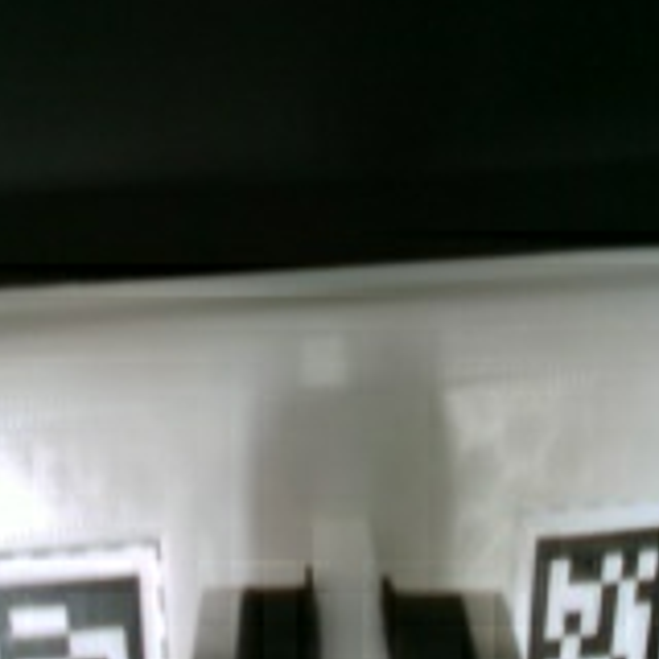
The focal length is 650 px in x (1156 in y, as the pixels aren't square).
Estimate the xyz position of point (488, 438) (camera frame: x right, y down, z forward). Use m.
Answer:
(0.020, 0.008, 0.085)

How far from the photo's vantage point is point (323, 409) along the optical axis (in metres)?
0.08

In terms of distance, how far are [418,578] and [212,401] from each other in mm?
31

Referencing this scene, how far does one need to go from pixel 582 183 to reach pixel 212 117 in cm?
5.9

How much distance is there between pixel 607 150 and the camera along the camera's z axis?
105 millimetres

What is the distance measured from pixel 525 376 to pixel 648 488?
2.0 cm

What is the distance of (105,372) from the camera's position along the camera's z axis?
7.7cm

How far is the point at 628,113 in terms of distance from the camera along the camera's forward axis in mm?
103

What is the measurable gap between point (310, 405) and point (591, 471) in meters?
0.04

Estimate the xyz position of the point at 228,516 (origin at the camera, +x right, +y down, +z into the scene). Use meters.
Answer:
(-0.013, 0.013, 0.083)

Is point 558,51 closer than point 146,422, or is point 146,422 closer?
point 146,422

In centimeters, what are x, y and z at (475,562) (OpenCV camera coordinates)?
(2.0, 1.7, 8.9)

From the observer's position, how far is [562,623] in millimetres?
92

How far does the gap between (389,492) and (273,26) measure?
0.134 ft

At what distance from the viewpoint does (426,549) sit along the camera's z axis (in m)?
0.09

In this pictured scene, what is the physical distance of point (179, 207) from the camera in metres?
0.10

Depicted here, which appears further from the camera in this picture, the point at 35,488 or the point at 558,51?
the point at 558,51

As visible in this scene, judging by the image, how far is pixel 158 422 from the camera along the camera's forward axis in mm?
79

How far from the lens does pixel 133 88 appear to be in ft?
0.31
